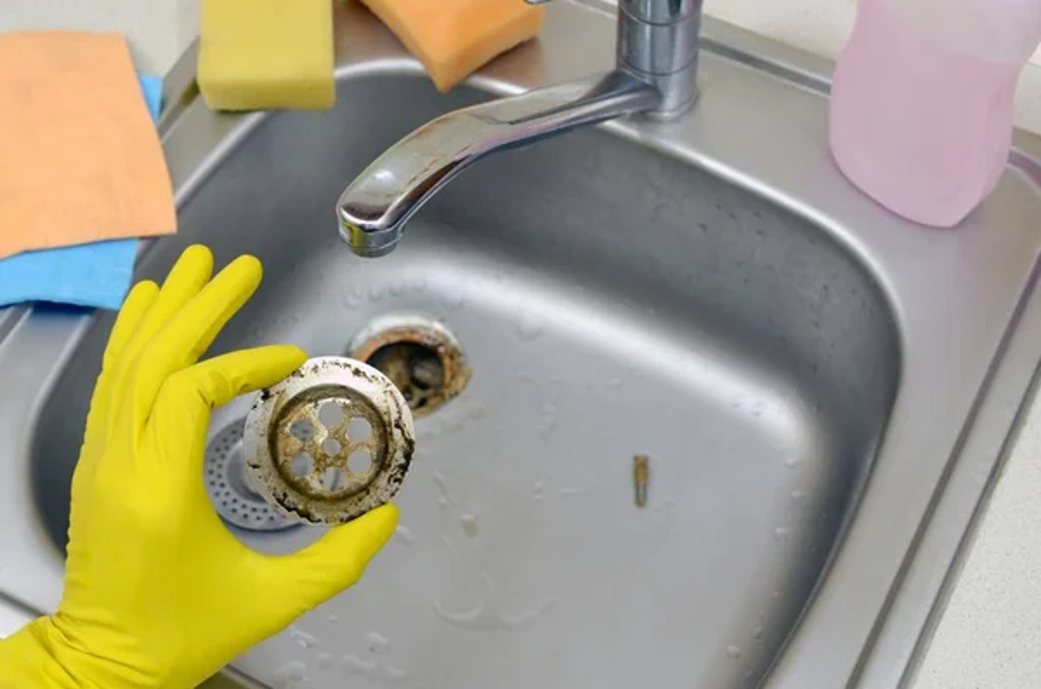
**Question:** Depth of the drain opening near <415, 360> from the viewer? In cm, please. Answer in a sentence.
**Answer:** The drain opening near <415, 360> sits 100.1cm from the camera.

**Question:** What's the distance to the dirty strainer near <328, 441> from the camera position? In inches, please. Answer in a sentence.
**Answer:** The dirty strainer near <328, 441> is at a depth of 35.4in.

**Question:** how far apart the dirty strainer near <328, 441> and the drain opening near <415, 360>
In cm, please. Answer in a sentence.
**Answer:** As the crow flies, the dirty strainer near <328, 441> to the drain opening near <415, 360> is 11.6cm.

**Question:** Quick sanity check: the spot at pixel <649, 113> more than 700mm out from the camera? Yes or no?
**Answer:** yes

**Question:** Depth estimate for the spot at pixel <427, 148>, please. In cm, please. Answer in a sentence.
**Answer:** The z-distance from the camera to the spot at pixel <427, 148> is 78.7cm.

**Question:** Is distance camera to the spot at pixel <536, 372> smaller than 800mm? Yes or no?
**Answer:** no

